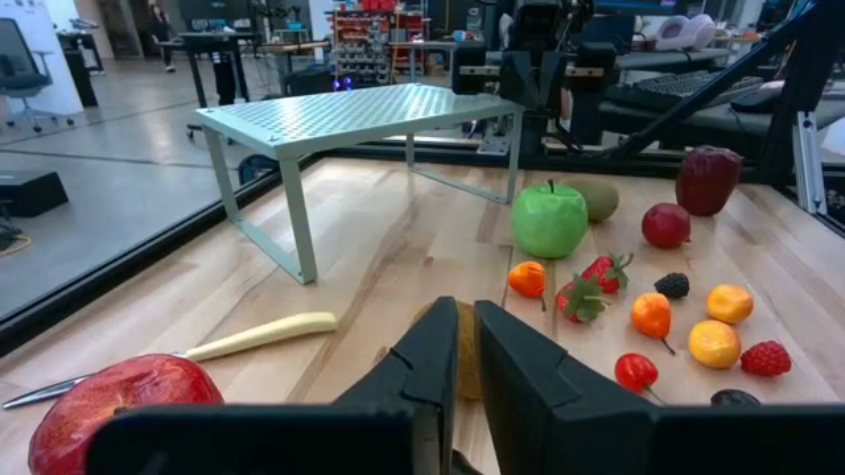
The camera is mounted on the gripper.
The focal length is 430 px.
Which half of the photo should I crop off to remove the strawberry at [609, 265], left or right?
[1] right [2] left
1
A person stands in front of the camera, facing it. Which of their hands, left or right, is nearer to the strawberry at [609, 265]?
[1] right [2] left
2
Which of the green apple at [549, 206] or the dark berry at [674, 285] has the larger y coordinate if y increases downward in the image?
[1] the dark berry [2] the green apple
1
